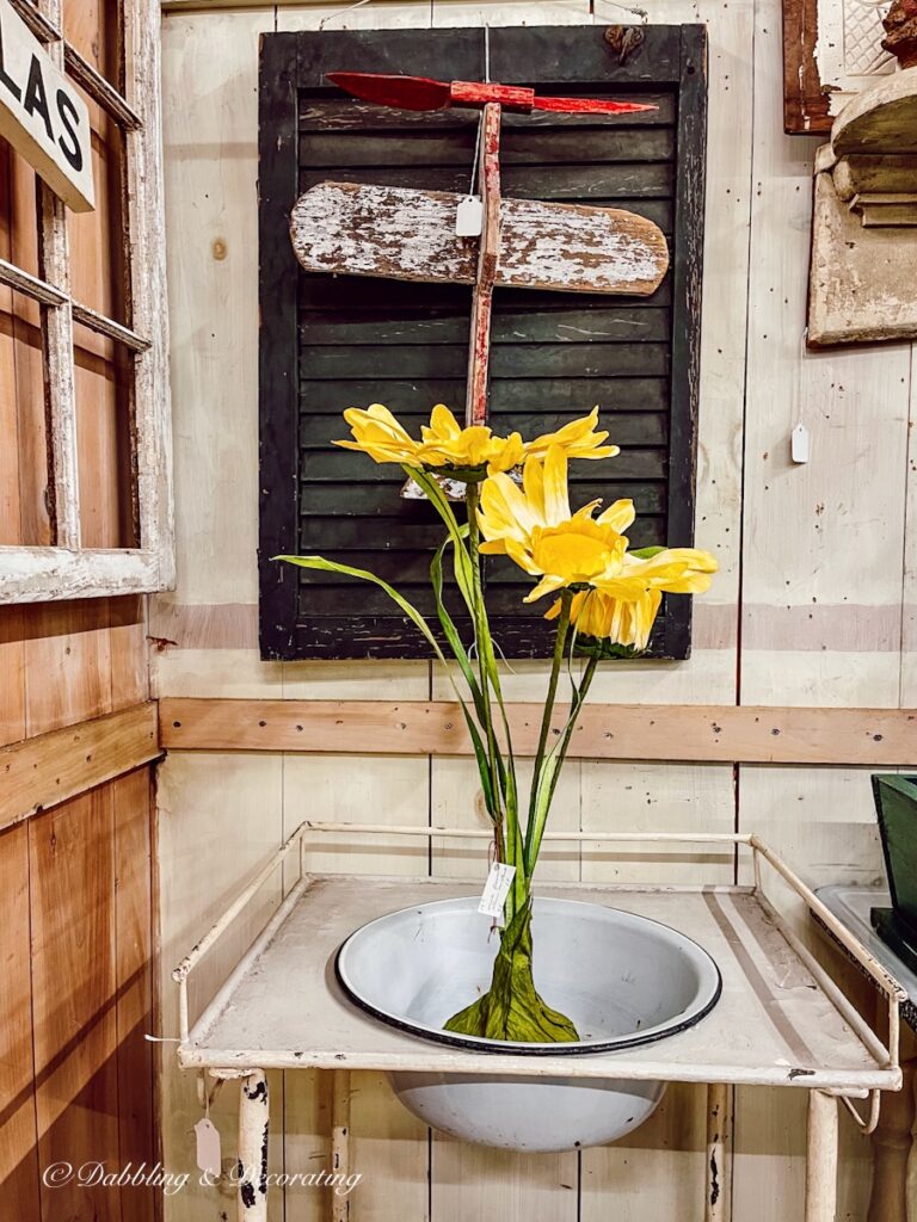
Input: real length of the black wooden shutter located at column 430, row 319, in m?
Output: 0.767 meters
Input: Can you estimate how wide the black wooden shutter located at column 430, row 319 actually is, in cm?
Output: 52.7 centimeters
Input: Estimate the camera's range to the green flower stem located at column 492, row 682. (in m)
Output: 1.105 meters
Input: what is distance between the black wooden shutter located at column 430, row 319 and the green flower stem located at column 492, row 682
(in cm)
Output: 51.2 centimeters
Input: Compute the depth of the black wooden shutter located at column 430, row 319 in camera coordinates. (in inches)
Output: 55.4 inches
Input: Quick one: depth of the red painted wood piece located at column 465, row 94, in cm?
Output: 130.1 centimeters
